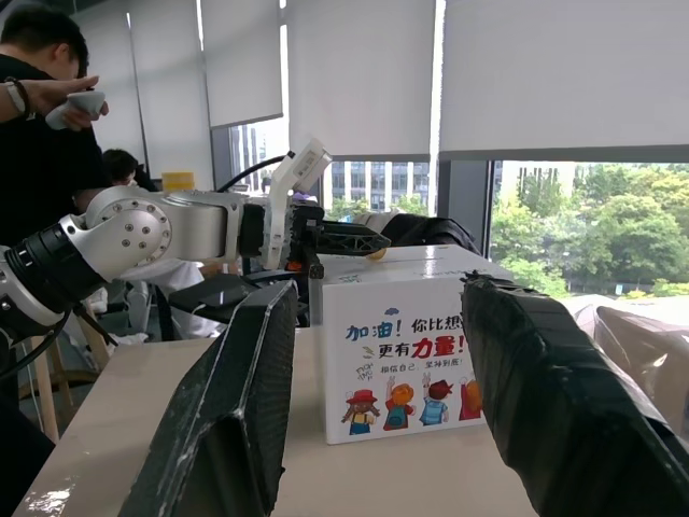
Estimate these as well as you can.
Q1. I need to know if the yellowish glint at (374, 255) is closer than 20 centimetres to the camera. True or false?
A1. false

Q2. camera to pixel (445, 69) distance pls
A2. 99.3 centimetres

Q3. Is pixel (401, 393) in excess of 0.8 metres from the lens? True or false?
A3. false

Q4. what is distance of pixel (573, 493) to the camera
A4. 6.3 centimetres

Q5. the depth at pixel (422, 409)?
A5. 34.5 centimetres

